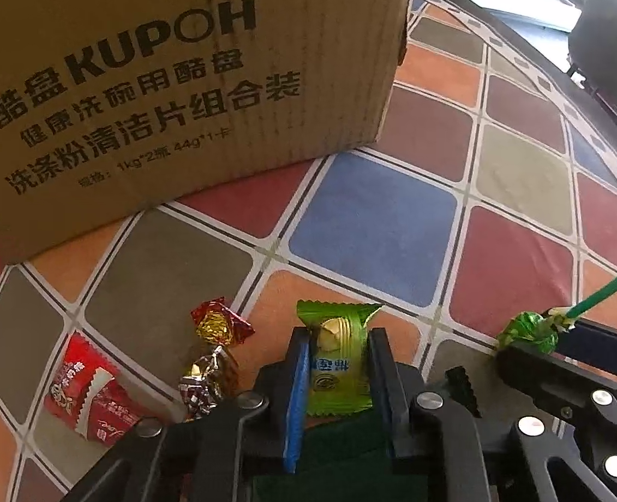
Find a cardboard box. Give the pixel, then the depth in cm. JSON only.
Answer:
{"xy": [152, 61], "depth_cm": 8.9}

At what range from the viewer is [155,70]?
0.092 metres

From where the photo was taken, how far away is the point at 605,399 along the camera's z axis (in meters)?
0.062

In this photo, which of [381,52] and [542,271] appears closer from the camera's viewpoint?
[381,52]

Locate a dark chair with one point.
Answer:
(616, 29)

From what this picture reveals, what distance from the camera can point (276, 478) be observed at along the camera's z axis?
0.318 feet

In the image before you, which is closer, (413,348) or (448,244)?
(413,348)

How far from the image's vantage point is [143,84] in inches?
3.73

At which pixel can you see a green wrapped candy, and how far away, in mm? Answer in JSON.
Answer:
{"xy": [339, 362], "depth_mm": 110}

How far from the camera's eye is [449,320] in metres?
0.130

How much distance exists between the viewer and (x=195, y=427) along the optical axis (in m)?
0.072

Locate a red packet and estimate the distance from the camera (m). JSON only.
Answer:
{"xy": [87, 397], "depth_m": 0.101}

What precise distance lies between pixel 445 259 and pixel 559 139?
153mm

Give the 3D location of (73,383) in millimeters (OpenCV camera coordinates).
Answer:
(-96, 52, 103)

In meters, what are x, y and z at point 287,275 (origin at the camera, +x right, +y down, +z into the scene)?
(-0.009, 0.010, 0.141)

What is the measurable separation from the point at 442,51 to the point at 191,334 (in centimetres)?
27.6

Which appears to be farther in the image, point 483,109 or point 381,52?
point 483,109

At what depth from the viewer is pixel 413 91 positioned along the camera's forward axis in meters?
0.199

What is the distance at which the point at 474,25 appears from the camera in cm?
26.5

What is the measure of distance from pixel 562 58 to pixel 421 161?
2.698m

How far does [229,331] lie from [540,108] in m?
0.267
